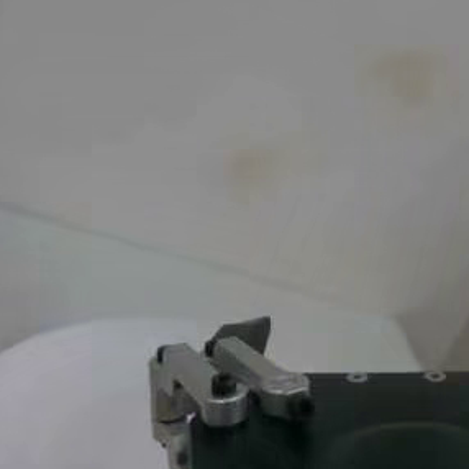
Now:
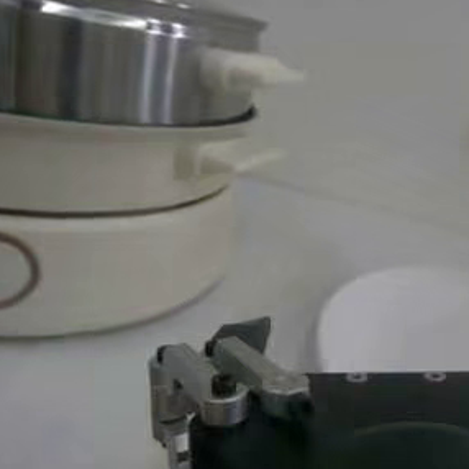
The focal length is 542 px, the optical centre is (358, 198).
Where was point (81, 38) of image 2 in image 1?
out of view
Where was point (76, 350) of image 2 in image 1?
out of view
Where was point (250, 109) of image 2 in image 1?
out of view
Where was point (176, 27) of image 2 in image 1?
out of view
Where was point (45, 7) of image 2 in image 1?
out of view
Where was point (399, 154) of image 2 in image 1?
[151, 183]
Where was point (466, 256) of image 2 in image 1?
[208, 299]
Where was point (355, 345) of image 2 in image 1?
[1, 424]
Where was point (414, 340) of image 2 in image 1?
[93, 410]
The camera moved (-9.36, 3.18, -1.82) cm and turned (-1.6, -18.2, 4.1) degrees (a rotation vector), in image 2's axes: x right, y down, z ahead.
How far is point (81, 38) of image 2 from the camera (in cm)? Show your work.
Match in image 1: out of view, so can't triangulate
Estimated depth: about 28.9 cm
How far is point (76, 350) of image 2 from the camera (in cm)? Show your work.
Match in image 1: out of view, so can't triangulate
Estimated depth: about 35.2 cm
